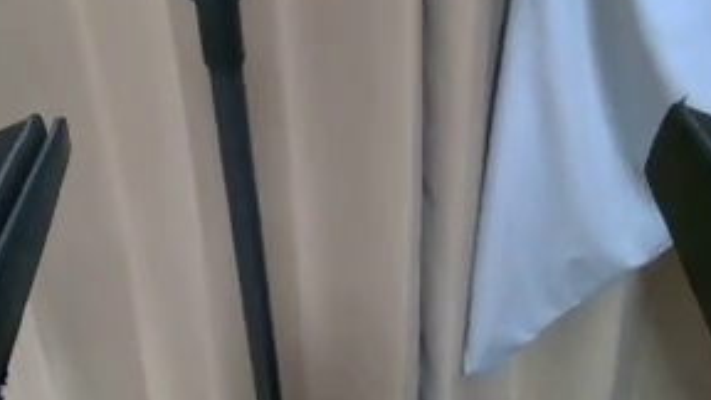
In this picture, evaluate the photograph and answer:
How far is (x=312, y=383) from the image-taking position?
1.040 meters

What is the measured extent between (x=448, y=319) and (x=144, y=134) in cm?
39.8

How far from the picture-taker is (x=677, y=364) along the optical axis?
1054 millimetres

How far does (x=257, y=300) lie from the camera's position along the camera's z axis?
2.024 ft

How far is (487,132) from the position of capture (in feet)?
2.560

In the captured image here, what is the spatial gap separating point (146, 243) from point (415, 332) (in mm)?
308

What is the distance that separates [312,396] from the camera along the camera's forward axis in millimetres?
1055

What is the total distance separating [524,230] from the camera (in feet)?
2.707

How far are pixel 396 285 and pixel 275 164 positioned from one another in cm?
18.1

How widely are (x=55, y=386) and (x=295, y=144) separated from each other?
1.222 ft

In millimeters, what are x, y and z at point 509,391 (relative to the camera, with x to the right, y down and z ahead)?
(197, 246, 1067)

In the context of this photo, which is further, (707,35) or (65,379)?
(65,379)

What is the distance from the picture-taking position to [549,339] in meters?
0.994

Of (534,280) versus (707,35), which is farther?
(534,280)

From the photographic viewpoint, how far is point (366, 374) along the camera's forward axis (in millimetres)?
966

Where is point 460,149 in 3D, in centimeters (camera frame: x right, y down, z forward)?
(9.8, -4.9, 77.6)

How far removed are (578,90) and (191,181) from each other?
0.354m

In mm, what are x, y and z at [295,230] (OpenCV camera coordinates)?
(-68, 33, 887)

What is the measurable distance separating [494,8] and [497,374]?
49.4 cm

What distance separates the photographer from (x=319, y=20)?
0.714m

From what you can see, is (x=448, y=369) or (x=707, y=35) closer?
(x=707, y=35)
